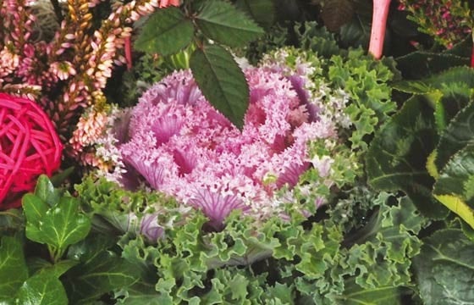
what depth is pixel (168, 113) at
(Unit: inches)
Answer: 29.3
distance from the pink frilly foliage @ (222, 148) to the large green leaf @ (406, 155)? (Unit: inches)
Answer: 4.5
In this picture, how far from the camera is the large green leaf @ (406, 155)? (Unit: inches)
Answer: 28.7
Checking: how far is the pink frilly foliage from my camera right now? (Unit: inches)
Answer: 28.9
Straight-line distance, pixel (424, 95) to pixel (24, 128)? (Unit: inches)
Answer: 9.7
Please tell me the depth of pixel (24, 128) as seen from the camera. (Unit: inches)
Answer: 27.5
